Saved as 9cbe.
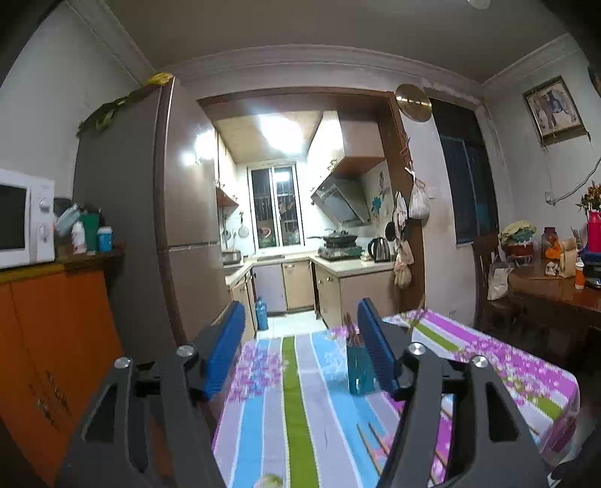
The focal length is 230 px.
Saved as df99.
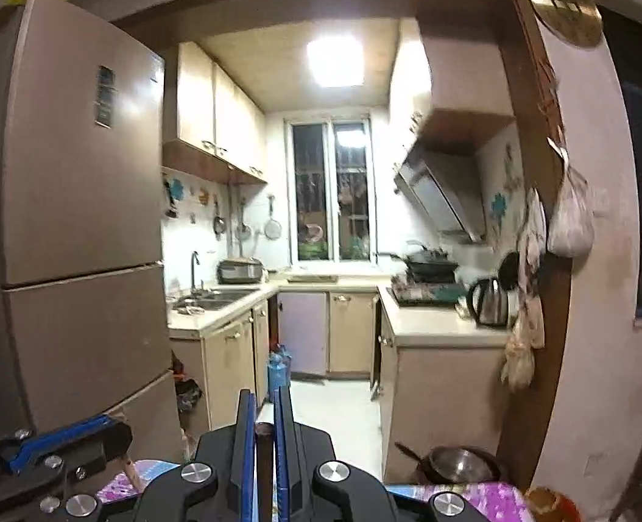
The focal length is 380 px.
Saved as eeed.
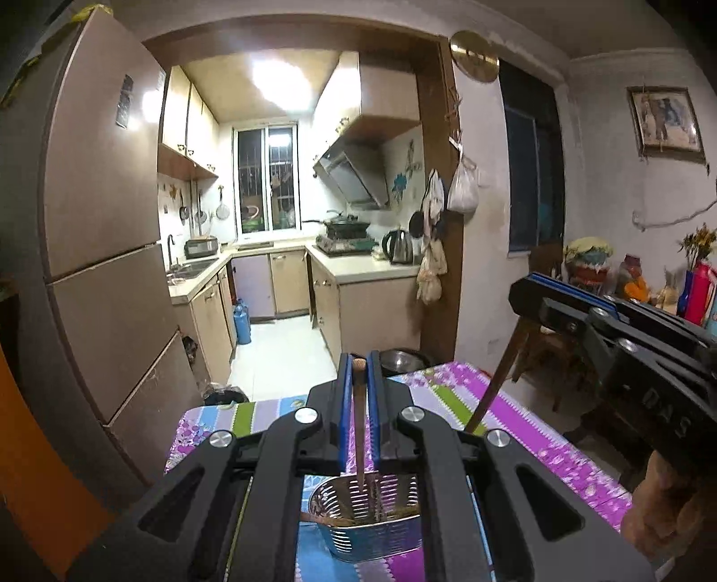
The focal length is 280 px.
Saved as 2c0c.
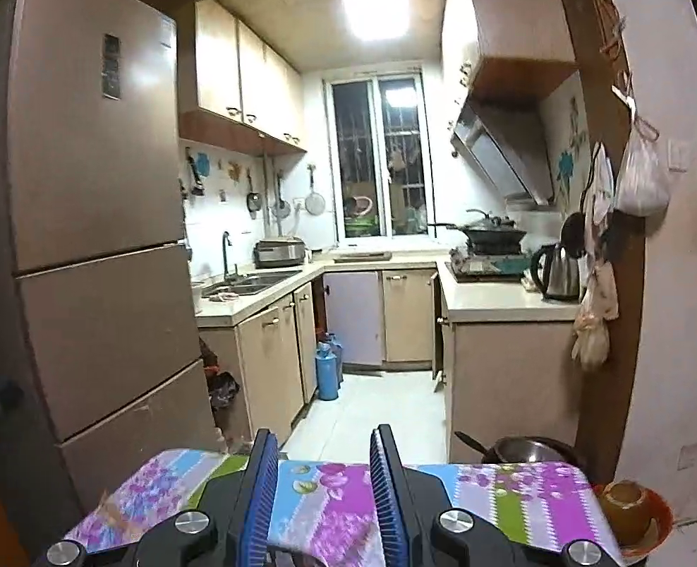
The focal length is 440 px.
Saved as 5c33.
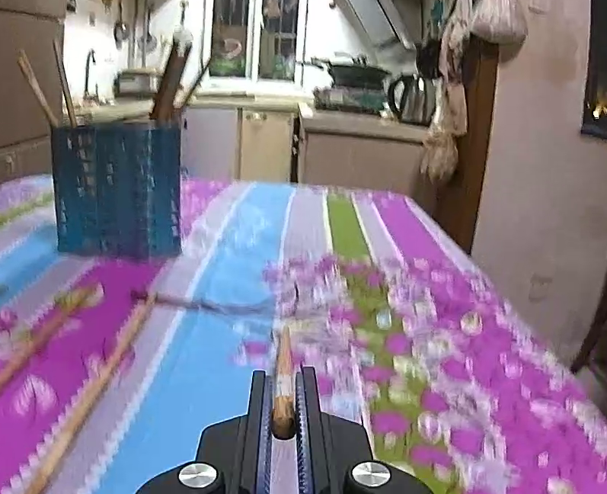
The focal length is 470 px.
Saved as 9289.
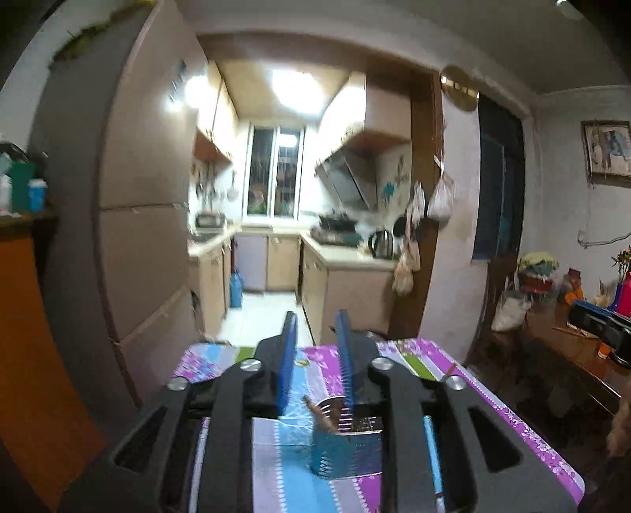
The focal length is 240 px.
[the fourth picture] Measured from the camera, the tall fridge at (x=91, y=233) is 0.82 meters away.
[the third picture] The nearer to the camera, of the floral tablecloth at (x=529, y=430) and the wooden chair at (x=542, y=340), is the floral tablecloth.
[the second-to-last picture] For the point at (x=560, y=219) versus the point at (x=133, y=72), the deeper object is the point at (x=133, y=72).
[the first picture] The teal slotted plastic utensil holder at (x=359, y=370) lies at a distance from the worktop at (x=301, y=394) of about 0.16 meters.
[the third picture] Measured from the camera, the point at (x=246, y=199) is 2.95 meters away.
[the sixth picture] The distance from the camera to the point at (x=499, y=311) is 1.41 meters.
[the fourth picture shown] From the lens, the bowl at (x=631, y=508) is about 0.94 meters away.
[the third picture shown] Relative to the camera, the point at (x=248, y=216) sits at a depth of 3.02 meters.
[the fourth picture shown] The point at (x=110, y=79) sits 0.85 meters from the camera.
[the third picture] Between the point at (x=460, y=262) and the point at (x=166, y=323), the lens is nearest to the point at (x=166, y=323).
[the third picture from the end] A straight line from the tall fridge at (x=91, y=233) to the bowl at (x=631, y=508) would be 1.58 meters long.
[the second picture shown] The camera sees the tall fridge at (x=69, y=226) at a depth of 0.70 meters.
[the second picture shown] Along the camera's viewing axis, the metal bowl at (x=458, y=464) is 1.30 meters out.
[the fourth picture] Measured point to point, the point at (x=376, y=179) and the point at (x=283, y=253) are 1.00 meters apart.
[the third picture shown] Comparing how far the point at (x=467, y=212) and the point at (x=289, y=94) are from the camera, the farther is the point at (x=289, y=94).
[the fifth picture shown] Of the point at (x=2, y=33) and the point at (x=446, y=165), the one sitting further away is the point at (x=446, y=165).
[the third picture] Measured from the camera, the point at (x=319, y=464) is 0.06 meters away.
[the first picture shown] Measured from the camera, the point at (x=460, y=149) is 1.60 meters away.
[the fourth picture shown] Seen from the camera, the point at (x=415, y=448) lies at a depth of 2.02 meters.
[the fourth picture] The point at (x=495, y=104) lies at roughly 1.89 meters from the camera.
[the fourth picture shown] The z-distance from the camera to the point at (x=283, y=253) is 3.08 meters.
